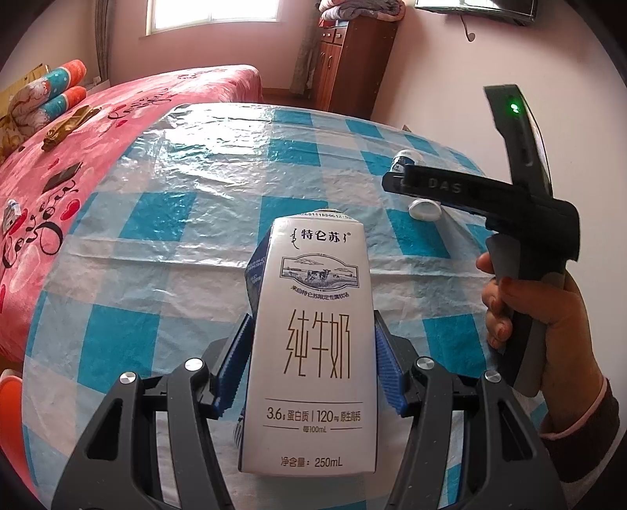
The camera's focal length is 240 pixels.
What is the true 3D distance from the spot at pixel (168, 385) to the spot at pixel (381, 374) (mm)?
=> 82
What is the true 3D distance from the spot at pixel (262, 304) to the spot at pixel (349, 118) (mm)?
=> 374
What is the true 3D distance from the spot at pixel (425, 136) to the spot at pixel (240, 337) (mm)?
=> 1127
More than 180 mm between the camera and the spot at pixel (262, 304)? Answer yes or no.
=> no
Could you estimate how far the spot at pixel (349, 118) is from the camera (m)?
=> 0.358
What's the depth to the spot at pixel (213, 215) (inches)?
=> 6.8
